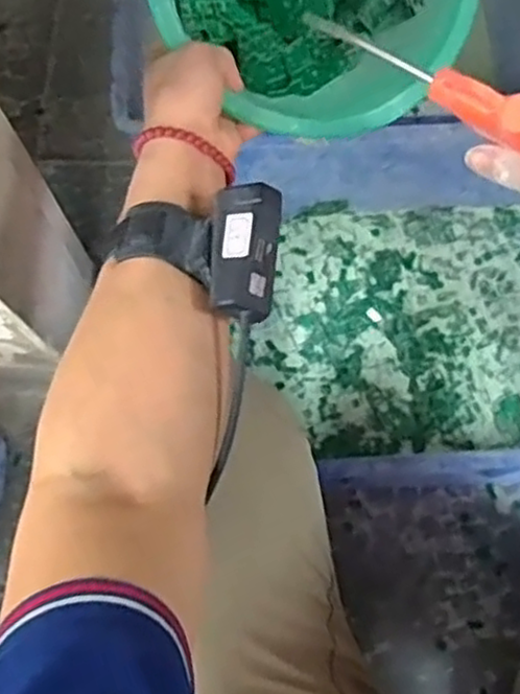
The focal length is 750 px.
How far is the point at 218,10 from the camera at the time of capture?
0.526m

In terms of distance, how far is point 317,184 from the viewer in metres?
0.827

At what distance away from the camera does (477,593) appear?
793mm

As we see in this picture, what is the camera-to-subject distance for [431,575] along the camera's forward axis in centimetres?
80.1

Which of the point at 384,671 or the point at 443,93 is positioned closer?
the point at 443,93

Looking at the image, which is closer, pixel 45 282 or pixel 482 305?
pixel 45 282

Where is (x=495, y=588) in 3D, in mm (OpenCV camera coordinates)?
(248, 254, 794)

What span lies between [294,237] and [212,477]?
56.1 centimetres

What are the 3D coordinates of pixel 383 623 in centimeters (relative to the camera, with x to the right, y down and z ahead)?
(13.0, 29.0, 79.3)

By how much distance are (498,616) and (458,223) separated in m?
0.442

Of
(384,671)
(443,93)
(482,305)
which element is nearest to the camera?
(443,93)

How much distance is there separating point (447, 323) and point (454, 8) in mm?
402

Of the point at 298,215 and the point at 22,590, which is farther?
the point at 298,215

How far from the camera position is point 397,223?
0.898 m

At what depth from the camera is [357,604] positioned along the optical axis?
2.622ft

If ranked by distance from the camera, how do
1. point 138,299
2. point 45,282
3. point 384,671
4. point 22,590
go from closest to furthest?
1. point 22,590
2. point 138,299
3. point 45,282
4. point 384,671

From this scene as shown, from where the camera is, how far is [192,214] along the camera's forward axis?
1.382ft

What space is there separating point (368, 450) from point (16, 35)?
74.9 cm

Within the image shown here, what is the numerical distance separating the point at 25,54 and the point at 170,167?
28.60 inches

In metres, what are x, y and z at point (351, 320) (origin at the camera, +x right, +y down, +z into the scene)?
(0.105, -0.031, 0.859)

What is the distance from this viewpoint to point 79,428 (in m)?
0.351

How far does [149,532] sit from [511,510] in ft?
1.988

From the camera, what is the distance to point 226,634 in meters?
0.424
